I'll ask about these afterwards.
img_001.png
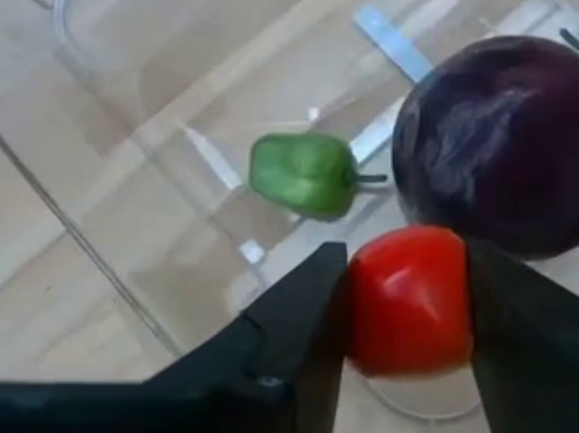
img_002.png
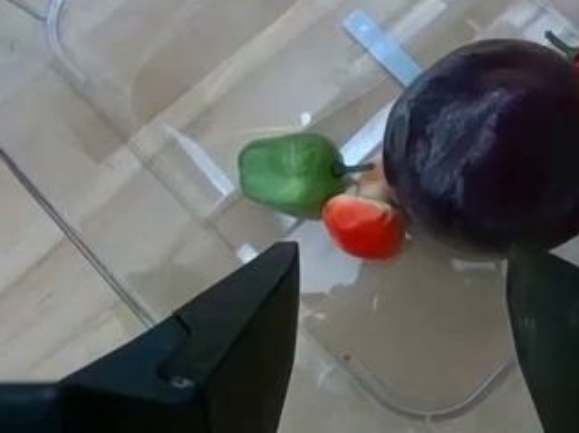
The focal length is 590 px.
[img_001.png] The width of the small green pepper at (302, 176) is 3.7 cm.
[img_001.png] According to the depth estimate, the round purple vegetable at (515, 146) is 15.8 cm from the camera.
